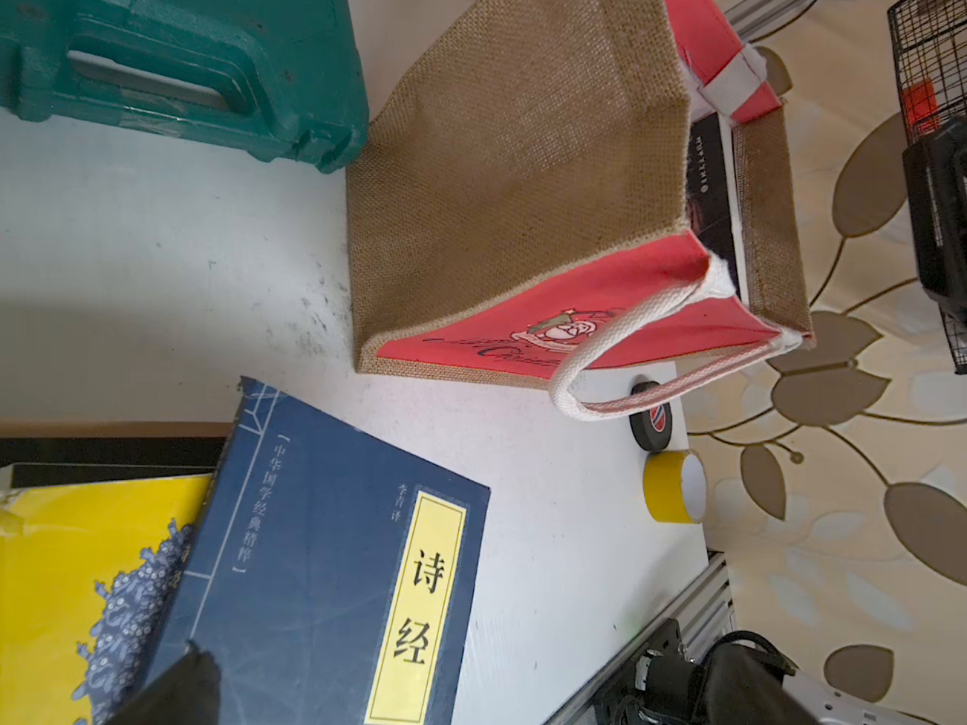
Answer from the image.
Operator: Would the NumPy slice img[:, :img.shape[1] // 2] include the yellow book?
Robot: yes
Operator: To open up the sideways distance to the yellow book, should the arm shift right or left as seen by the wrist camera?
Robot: right
